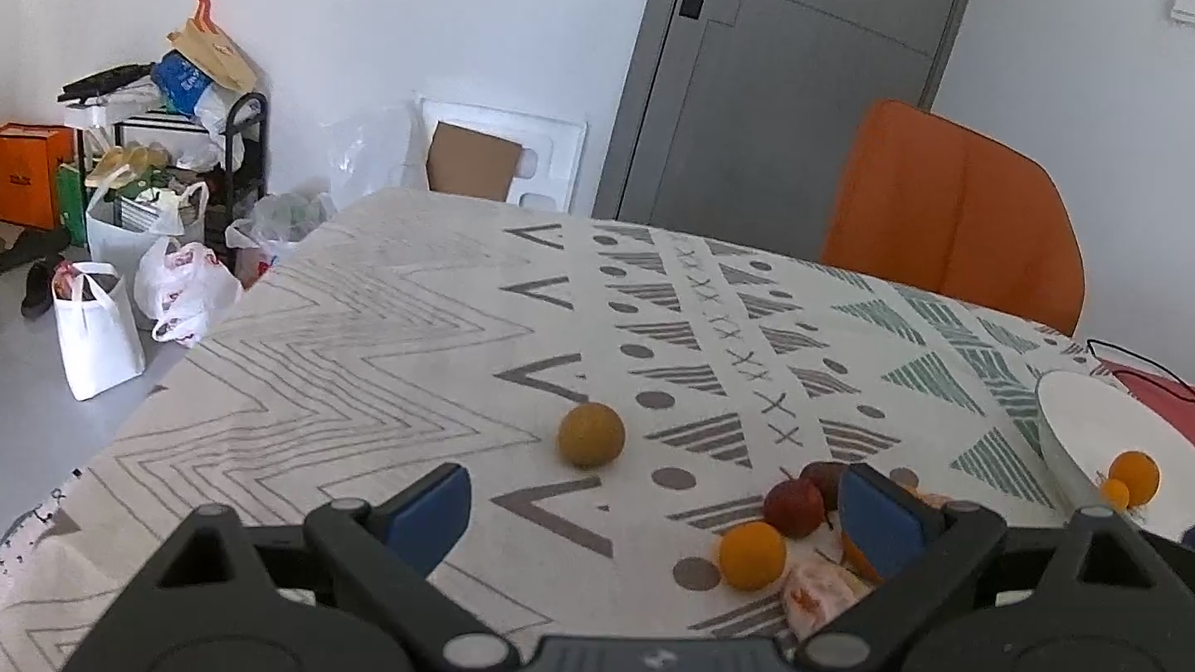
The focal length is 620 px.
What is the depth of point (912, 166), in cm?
74.7
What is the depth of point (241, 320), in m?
0.26
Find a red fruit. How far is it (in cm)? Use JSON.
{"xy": [795, 509], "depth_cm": 23.4}
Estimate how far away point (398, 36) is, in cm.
138.9
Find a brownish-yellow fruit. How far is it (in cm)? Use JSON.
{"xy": [592, 435], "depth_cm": 23.9}
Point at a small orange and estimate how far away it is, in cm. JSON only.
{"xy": [753, 551], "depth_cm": 20.6}
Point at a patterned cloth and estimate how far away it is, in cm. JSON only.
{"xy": [426, 329], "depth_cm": 29.5}
